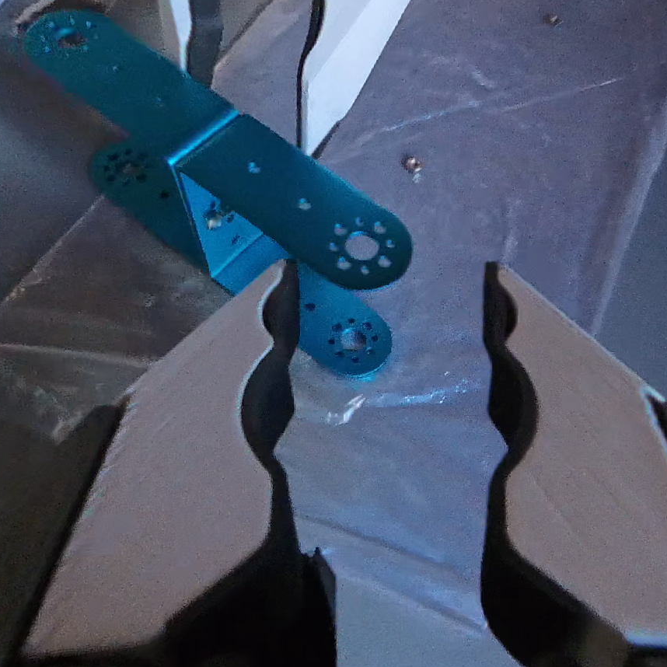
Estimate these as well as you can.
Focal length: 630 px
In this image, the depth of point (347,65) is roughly 6.7 inches.
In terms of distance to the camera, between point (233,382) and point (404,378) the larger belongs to point (404,378).
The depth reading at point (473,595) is 6.7 inches.
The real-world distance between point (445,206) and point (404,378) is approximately 2.7 inches.
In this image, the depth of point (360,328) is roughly 8.0 inches.
